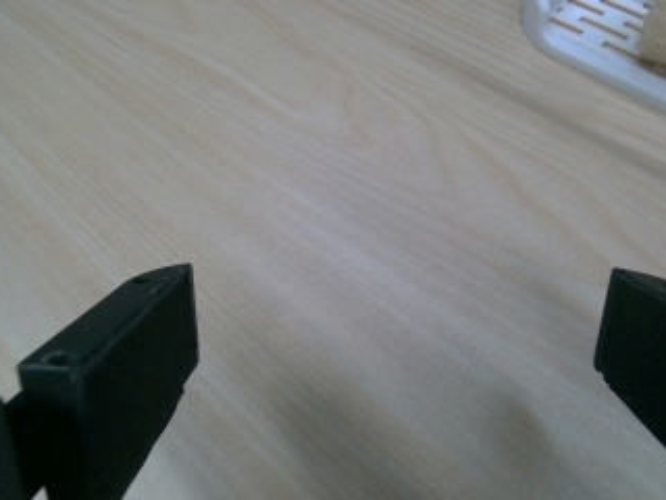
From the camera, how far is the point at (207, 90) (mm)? 186 millimeters
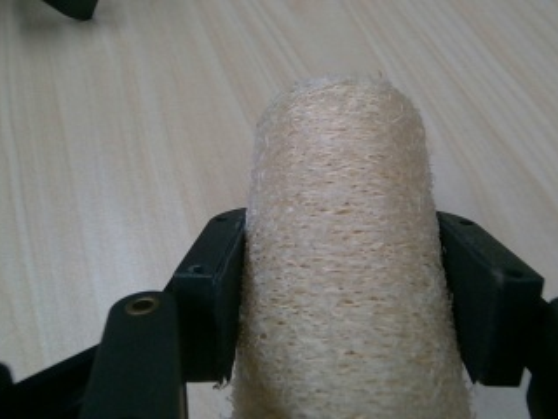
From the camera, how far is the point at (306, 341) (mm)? 64 millimeters
